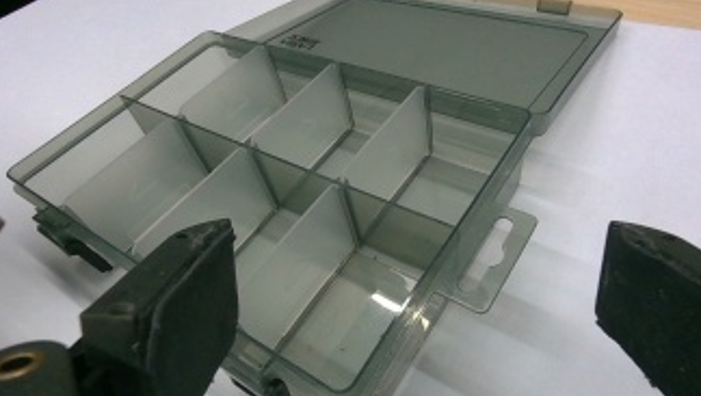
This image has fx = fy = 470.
- Which would the camera see as farther away: the point at (695, 122) or the point at (494, 195)? Reply in plain English.
- It's the point at (695, 122).
- How far does the point at (697, 63) lie from the point of view of this shot? A rough figure will do. Reply in plain English.
- Maybe 0.24 m.
- what depth is the point at (85, 204) at
A rough figure will do. Reply in plain English.
- Maybe 0.20 m.
- Need depth of the point at (658, 63) from the camera. A rough figure will do. Reply in plain English.
- About 0.25 m from the camera.
- Which is nearer in depth, the point at (308, 223) or the point at (9, 20)? Reply in plain English.
- The point at (308, 223) is closer to the camera.
- How far do you reckon the point at (697, 63) is from the point at (494, 195)? A rough figure will do. Reply in plain English.
- The distance is about 0.17 m.
- what's the real distance the point at (9, 20) to the point at (308, 223)
A rough figure will do. Reply in plain English.
- It comes to 0.45 m.
- Distance, the point at (658, 63) to the point at (695, 122)? A rough figure will do. Reply in plain English.
- Estimated: 0.05 m.
